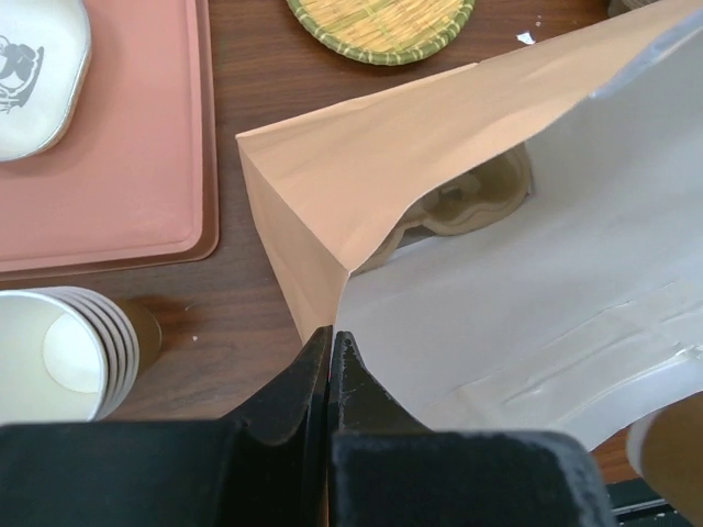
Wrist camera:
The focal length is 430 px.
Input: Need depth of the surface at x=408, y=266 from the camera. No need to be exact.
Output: The z-distance from the camera to the surface at x=408, y=266 is 14 in.
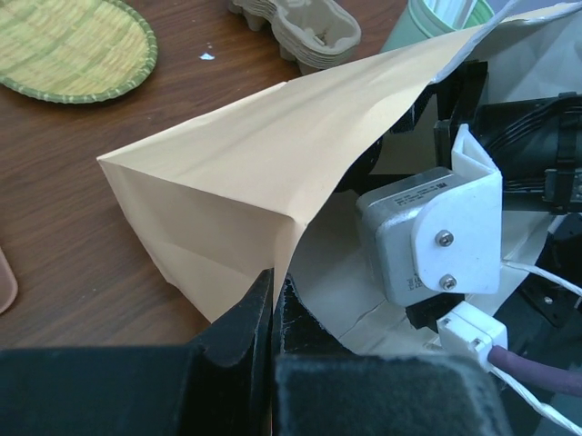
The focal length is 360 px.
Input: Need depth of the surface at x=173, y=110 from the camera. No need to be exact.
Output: The z-distance from the camera to the surface at x=173, y=110 is 17 in.
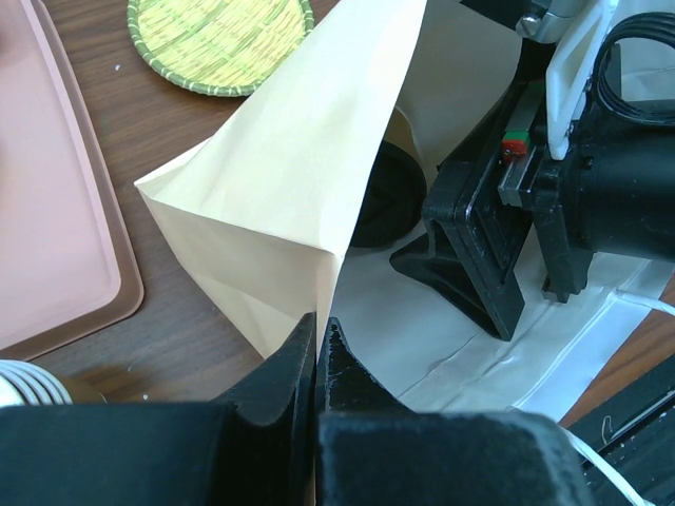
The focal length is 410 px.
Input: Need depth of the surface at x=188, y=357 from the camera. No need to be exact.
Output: The z-distance from the camera to the surface at x=188, y=357 is 13 in.
